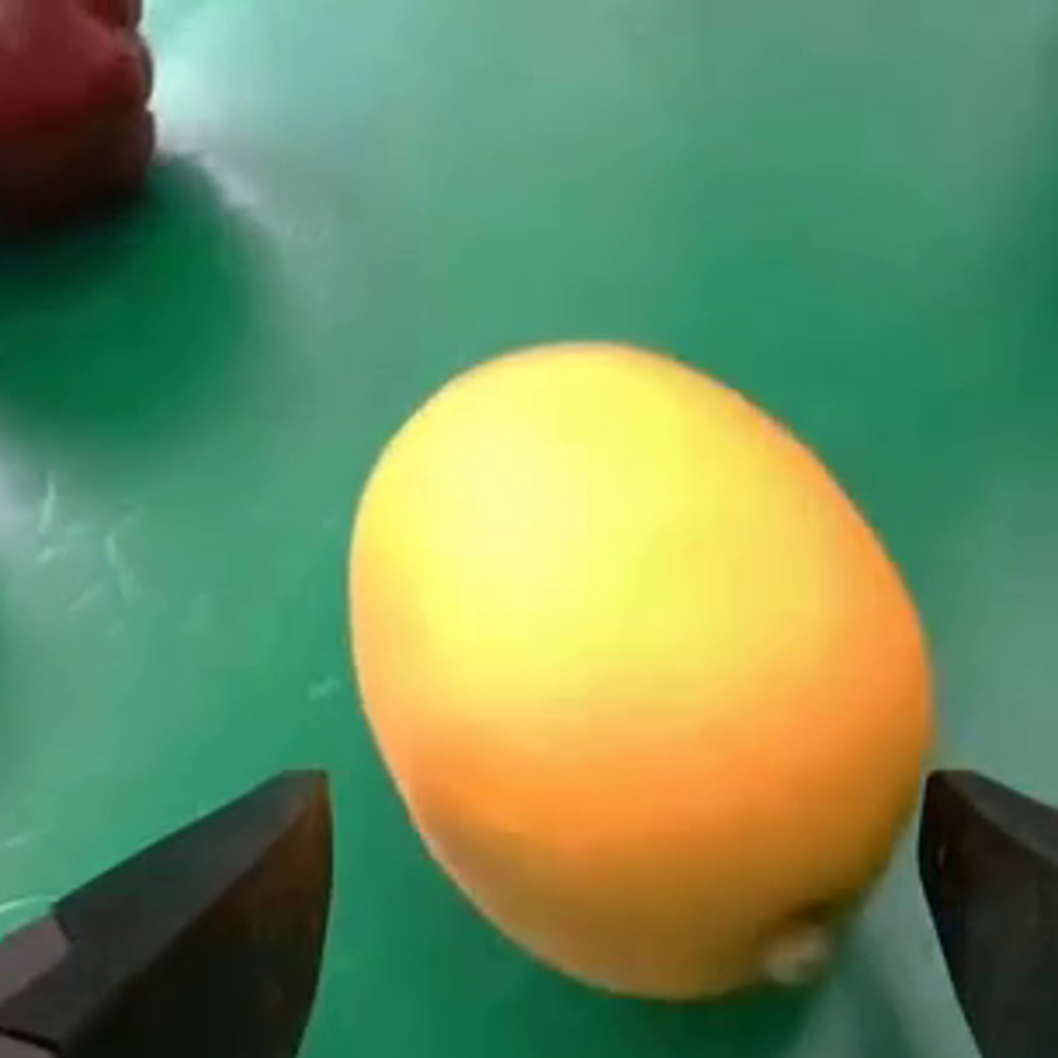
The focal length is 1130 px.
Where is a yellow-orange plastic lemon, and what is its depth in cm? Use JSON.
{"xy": [633, 660], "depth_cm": 9.5}
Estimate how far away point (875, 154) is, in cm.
20.0
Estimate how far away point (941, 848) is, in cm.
10.2
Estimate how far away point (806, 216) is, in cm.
19.5
